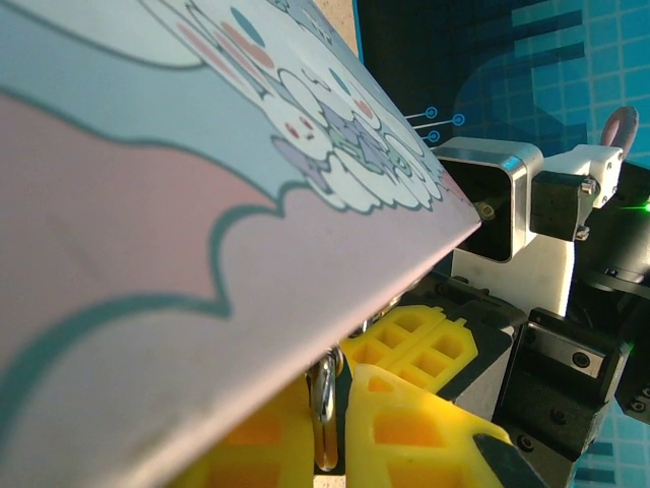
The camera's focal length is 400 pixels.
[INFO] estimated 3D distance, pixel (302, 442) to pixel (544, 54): 26 inches
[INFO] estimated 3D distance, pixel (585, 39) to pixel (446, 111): 8 inches
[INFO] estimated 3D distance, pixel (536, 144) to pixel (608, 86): 4 inches
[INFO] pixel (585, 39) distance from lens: 21 inches
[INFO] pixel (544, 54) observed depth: 22 inches
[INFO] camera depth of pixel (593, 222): 8 inches
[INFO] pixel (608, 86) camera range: 21 inches
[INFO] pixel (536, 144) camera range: 22 inches
